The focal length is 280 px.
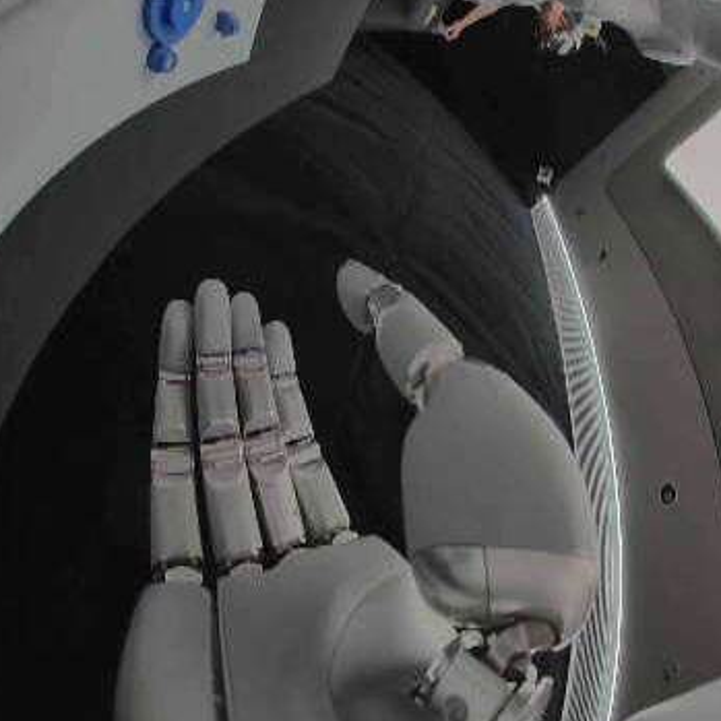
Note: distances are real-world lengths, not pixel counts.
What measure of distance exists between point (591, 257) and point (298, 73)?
2.451m

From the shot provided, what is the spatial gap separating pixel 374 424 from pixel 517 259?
5.194 ft

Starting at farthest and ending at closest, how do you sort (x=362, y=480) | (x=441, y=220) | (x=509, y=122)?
(x=509, y=122) > (x=441, y=220) > (x=362, y=480)

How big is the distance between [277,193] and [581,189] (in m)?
3.047

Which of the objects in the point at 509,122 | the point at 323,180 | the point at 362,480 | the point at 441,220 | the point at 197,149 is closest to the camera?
the point at 197,149

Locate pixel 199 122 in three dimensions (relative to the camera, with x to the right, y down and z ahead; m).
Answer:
(-0.197, -0.239, 0.266)

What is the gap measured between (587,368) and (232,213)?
77.35 inches

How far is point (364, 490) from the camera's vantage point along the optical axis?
59.8cm

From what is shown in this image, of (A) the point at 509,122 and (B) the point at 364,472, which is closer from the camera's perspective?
(B) the point at 364,472

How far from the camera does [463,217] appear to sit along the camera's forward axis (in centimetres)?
140.3

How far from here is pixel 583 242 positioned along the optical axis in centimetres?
191.7

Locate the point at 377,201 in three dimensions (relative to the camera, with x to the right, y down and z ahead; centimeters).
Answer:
(6.4, -49.4, 101.9)

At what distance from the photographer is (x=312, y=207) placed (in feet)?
2.726

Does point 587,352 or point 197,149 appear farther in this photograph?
point 587,352

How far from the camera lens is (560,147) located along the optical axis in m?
2.289

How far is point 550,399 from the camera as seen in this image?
1273 millimetres

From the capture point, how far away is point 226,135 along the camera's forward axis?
0.344 meters

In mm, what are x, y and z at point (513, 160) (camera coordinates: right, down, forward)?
(1698, -1813, 2562)

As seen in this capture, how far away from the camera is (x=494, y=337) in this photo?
3.729ft

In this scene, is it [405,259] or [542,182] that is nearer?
[405,259]

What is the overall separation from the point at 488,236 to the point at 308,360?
1.369m

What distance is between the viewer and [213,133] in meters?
0.310

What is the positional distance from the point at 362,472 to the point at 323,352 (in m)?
0.247
